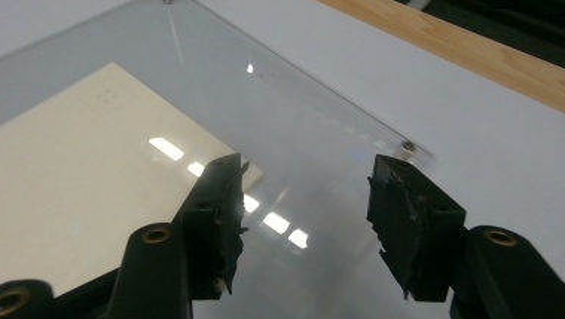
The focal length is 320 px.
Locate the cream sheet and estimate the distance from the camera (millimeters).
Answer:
(72, 172), 168 millimeters

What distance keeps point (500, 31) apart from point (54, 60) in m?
1.75

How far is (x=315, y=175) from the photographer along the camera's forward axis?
182mm

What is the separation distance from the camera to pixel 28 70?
0.21 metres

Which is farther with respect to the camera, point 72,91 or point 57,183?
point 72,91

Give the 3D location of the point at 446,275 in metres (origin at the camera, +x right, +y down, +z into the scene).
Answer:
(0.038, 0.027, 0.074)

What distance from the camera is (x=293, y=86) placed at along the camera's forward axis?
0.22 meters

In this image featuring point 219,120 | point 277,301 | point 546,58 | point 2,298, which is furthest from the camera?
point 546,58

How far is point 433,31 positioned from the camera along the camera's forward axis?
30.4 centimetres

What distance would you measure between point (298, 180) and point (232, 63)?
0.10 meters

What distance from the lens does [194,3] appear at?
10.42 inches

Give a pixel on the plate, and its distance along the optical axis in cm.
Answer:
(308, 114), 20.6 cm

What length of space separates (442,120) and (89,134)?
0.22m

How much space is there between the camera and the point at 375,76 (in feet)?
0.76

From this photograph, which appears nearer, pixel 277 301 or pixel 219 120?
pixel 277 301

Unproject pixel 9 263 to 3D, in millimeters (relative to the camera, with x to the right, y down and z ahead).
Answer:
(-122, 47, 140)

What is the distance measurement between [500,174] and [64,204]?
0.24 metres

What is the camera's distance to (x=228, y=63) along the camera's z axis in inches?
8.96

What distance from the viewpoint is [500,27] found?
1.48 meters
